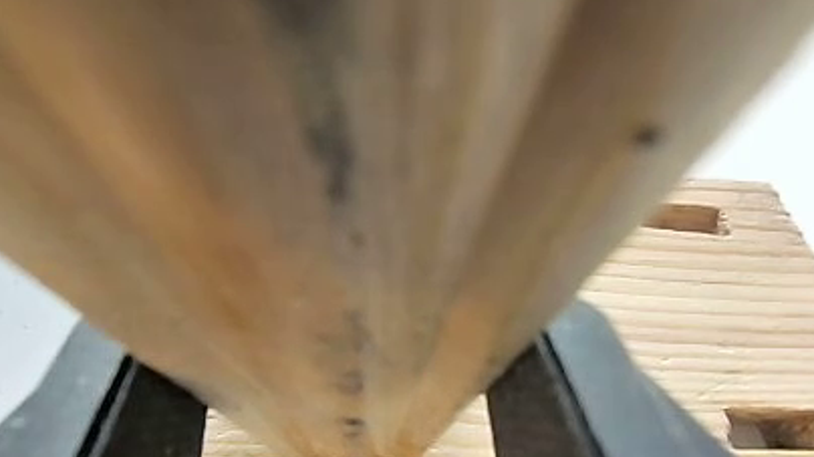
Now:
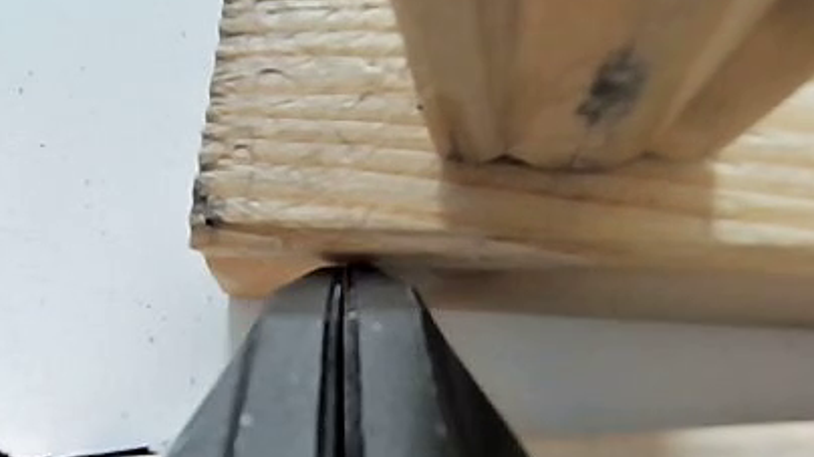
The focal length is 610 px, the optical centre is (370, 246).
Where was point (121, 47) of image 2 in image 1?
hidden
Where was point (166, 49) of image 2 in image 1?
hidden
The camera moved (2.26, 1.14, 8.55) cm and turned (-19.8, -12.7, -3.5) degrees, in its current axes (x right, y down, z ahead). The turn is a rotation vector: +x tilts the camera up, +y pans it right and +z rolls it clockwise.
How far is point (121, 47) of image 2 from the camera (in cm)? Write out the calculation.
Match in image 1: hidden, so can't triangulate
Estimated depth ~ 12.3 cm
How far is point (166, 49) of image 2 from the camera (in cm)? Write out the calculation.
Match in image 1: hidden, so can't triangulate
Estimated depth ~ 12.2 cm
